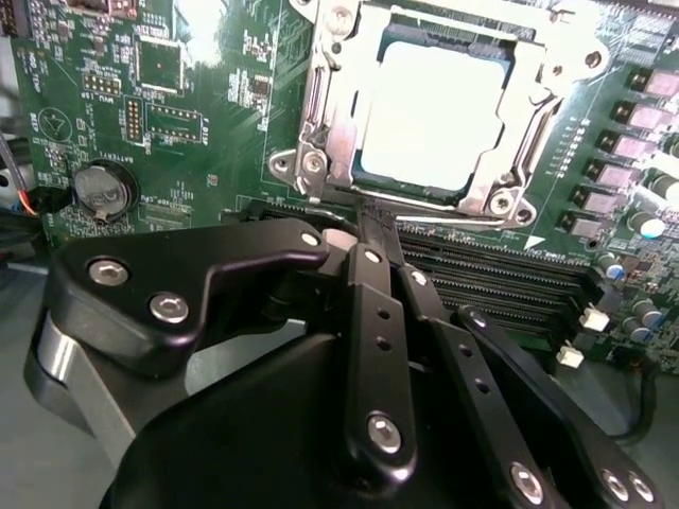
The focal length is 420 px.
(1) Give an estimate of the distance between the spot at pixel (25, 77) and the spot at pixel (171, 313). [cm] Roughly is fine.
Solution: approx 13 cm
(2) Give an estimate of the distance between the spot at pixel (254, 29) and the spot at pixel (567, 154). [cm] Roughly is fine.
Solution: approx 12 cm
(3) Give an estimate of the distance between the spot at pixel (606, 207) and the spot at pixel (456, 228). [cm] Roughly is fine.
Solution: approx 5 cm
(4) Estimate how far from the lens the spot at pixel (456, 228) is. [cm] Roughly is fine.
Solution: About 16 cm.
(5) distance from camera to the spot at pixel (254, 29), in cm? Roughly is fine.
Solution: 13 cm, roughly.
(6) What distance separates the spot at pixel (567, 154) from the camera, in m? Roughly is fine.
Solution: 0.15 m from the camera.
